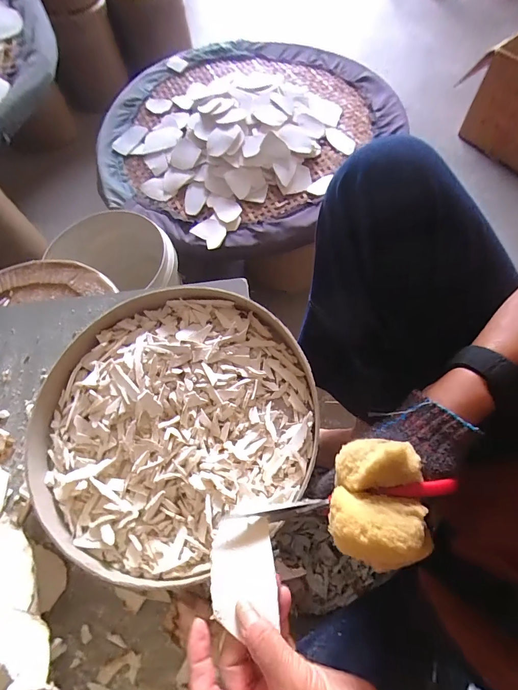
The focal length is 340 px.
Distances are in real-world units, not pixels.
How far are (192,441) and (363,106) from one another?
3.148ft

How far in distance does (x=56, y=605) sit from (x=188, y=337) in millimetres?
292

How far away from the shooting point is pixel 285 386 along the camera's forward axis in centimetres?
38.4

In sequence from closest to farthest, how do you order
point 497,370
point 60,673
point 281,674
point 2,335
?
point 281,674
point 497,370
point 60,673
point 2,335

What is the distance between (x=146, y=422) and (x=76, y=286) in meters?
0.262

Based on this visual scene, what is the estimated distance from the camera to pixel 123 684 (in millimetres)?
302

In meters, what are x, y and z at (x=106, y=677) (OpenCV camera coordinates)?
(-0.137, 0.298, 0.305)

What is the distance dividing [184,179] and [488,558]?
3.054ft

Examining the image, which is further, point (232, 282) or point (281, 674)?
point (232, 282)

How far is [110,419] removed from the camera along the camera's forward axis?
0.373 meters

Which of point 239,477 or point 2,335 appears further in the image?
point 2,335

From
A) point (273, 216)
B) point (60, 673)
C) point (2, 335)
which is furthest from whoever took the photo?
point (273, 216)

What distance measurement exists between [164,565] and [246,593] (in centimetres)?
10.7

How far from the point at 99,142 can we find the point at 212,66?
42.7cm

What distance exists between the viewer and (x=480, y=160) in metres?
1.096

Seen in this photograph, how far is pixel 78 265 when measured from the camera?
0.508 m

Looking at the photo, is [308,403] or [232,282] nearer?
[308,403]

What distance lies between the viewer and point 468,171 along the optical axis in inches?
43.72

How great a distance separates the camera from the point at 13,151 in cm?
120.6

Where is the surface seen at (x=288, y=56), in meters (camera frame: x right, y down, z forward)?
(0.082, -0.805, 0.947)

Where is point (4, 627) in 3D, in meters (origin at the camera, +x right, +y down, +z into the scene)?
(-0.201, 0.224, 0.269)

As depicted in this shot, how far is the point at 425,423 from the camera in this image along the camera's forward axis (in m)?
0.260

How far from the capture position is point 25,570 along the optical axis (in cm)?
29.6
